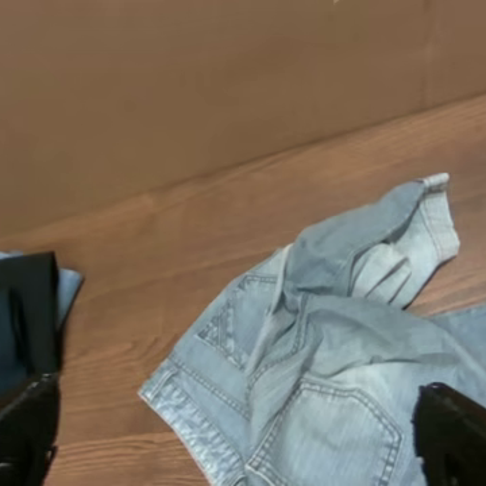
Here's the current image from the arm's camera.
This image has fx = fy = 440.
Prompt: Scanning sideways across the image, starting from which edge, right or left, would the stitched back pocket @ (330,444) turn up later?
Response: left

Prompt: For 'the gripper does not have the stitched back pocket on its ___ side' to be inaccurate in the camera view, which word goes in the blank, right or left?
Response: right

